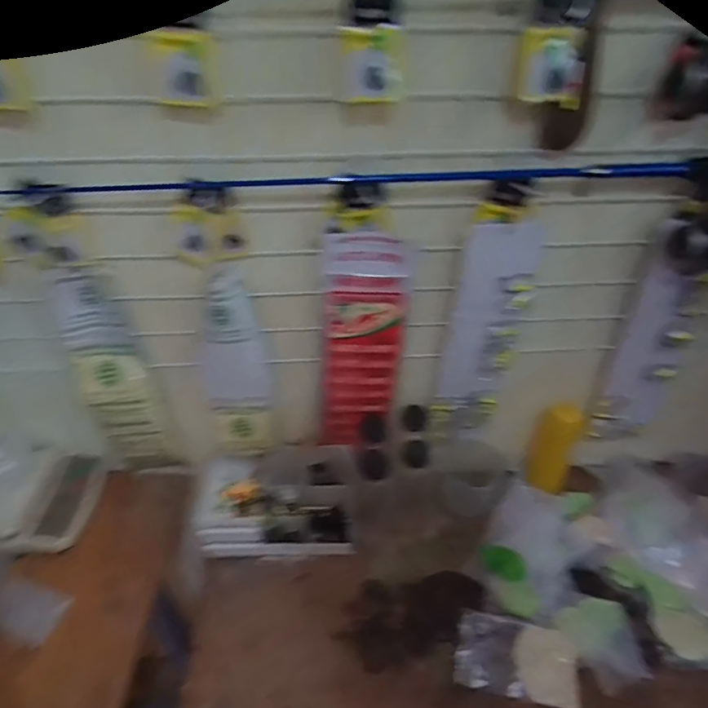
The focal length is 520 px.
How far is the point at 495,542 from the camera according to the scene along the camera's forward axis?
2.768ft

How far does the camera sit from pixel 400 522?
0.860 metres

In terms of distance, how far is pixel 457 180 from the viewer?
57.6 cm

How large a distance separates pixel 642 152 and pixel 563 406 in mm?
358

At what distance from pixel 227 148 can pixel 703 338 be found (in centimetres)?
67.6

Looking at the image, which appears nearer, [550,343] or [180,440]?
[550,343]

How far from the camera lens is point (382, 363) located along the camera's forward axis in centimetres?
72.9

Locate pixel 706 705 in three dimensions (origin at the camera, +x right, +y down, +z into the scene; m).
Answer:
(0.450, 0.449, 0.661)

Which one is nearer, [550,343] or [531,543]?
[550,343]

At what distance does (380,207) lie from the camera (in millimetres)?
592

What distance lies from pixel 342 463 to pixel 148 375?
320mm

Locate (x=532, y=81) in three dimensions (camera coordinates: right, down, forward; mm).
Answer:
(178, -271, 517)

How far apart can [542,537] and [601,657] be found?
185mm

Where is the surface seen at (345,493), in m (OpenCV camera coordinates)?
(-0.014, 0.222, 0.823)

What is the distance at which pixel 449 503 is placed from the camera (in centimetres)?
86.4

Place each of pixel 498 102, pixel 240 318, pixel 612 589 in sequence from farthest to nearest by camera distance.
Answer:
pixel 612 589 > pixel 240 318 > pixel 498 102

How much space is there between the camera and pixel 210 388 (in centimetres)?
76.5

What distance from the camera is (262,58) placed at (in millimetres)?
494

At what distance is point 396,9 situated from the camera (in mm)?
469

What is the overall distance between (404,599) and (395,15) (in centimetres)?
72.9

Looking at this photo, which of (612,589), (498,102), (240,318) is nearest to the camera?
(498,102)

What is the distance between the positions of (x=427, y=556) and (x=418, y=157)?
61.1 centimetres

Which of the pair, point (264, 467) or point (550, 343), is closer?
point (550, 343)
